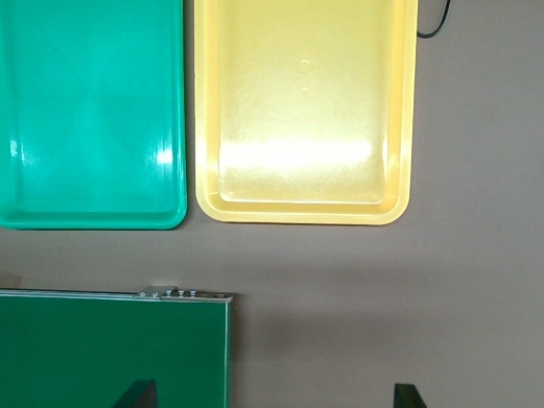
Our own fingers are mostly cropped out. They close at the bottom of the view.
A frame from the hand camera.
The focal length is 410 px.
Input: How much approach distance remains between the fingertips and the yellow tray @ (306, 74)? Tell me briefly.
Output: 0.374 meters ahead.
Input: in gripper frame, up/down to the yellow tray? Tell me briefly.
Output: Roughly 0.234 meters up.
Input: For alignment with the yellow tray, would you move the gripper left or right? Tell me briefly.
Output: Easy: right.
